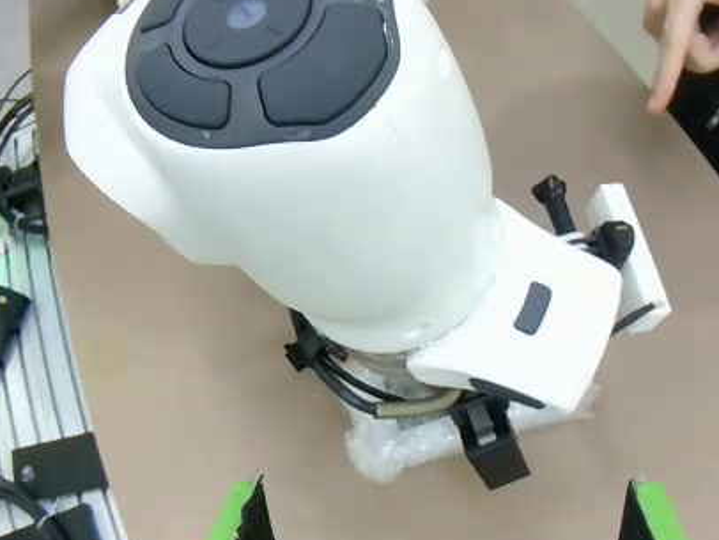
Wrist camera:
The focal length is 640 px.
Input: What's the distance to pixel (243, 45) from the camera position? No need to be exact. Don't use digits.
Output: Fourteen centimetres
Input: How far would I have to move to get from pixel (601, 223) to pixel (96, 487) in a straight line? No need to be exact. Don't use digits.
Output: Fifty-three centimetres
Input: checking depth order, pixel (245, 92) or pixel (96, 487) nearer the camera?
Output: Pixel (245, 92)
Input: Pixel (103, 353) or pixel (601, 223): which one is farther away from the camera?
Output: Pixel (103, 353)
